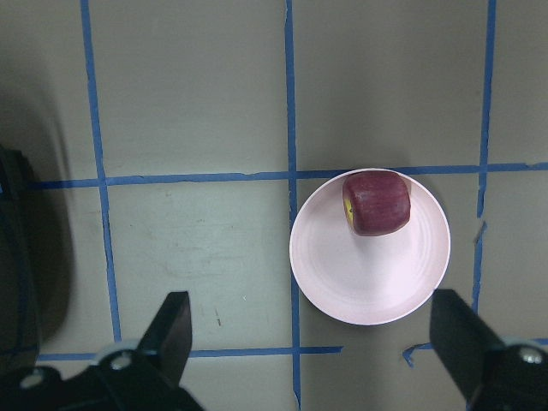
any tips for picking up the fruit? Grip it gently around its sides so it doesn't bruise or roll away.
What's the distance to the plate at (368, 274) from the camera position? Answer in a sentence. The camera is separated from the plate at (368, 274) by 52.3 centimetres.
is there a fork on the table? No, there's no fork in view.
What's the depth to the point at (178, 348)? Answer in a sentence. Looking through the camera, the point at (178, 348) is about 12.8 centimetres away.
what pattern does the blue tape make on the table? The tape strips cross each other to form a rough grid.
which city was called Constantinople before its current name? Istanbul
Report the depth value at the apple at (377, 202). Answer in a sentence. From the lens, the apple at (377, 202) is about 43.0 centimetres away.
